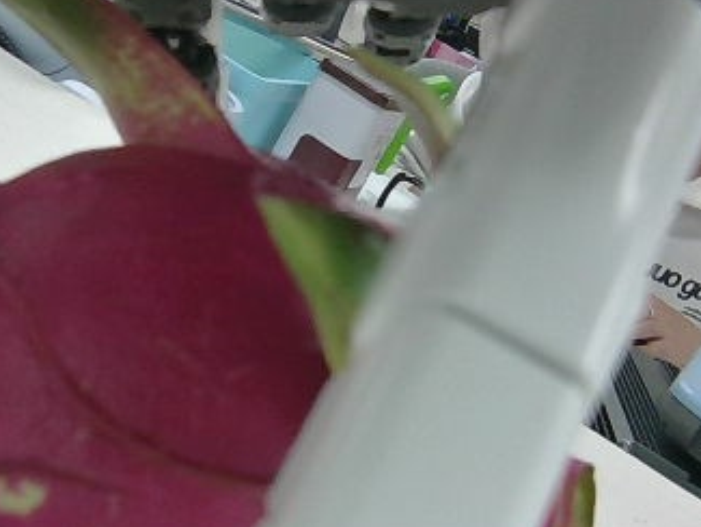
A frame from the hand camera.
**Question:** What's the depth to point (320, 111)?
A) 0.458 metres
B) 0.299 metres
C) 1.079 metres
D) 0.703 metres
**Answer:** D

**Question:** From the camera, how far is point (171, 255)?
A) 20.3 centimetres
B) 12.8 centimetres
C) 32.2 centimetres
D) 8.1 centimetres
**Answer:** B

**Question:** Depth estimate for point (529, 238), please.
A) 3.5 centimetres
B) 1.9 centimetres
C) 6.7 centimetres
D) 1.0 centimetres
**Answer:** C

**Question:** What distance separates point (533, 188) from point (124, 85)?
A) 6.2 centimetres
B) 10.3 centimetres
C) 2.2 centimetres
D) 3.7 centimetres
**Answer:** B

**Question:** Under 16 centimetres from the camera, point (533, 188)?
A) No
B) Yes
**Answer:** B

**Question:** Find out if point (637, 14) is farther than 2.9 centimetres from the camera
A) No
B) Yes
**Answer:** B

